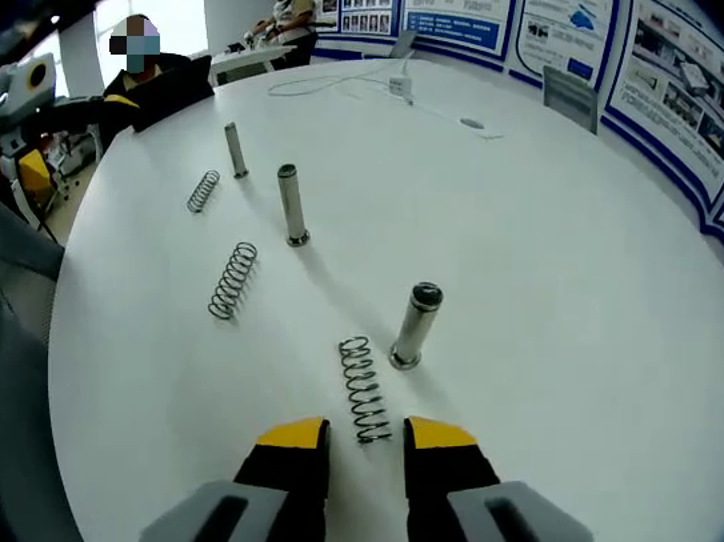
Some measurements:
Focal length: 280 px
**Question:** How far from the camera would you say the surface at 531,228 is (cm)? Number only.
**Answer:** 21.6

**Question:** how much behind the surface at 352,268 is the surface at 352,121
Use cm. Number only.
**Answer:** 17.1

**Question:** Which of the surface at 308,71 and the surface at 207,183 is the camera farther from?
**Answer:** surface at 308,71

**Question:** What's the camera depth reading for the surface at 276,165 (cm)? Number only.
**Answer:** 26.7

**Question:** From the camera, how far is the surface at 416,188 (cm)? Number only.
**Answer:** 24.1

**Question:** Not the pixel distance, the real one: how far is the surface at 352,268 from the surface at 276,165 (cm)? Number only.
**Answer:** 16.1

